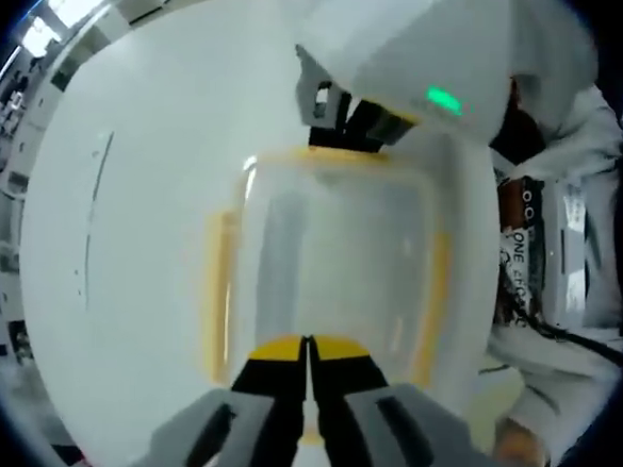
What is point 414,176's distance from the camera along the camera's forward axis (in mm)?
210

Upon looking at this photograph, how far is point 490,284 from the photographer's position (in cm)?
19.6

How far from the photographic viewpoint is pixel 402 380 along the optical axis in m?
0.187

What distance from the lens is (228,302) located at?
0.200 metres

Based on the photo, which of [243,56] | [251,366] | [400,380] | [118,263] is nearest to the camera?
[251,366]

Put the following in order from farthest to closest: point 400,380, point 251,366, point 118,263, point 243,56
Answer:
point 243,56
point 118,263
point 400,380
point 251,366

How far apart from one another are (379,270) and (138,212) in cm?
28.2

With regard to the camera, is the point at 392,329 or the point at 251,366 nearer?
the point at 251,366

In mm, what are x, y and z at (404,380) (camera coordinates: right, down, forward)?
(100, 157, 187)

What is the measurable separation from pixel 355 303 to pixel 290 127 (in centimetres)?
19.0

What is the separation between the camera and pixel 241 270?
20.4 centimetres

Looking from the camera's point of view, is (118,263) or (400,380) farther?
(118,263)

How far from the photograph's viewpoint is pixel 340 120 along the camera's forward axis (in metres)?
0.129

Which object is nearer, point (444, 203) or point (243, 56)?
point (444, 203)

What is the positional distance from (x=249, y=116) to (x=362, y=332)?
0.257 meters

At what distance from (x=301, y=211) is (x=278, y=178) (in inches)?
1.60

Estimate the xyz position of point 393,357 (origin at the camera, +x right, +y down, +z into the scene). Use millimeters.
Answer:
(84, 126, 191)

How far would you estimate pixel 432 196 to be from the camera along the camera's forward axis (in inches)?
8.18

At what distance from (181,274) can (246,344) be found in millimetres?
98

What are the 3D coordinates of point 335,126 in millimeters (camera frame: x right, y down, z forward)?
(16, -68, 131)

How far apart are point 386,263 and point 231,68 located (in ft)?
1.036

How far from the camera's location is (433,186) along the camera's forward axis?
209 mm

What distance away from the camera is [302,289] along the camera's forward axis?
201 millimetres
